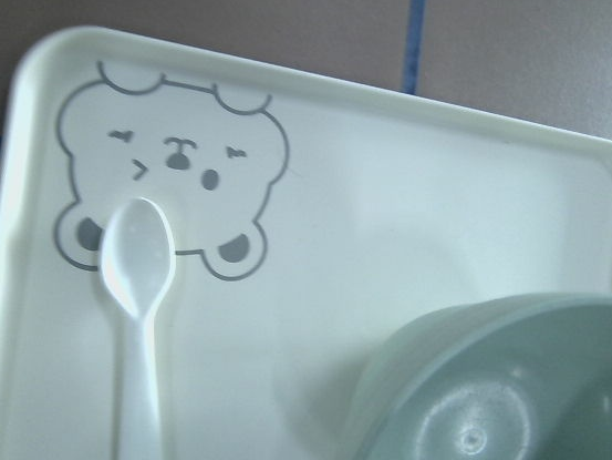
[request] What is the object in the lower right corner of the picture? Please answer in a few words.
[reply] A pale green bowl
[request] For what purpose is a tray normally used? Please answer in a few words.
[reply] Carrying or serving food and dishes
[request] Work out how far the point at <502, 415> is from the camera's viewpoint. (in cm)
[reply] 21.5 cm
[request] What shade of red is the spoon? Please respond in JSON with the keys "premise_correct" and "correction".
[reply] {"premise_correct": false, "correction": "The spoon is white, not red."}
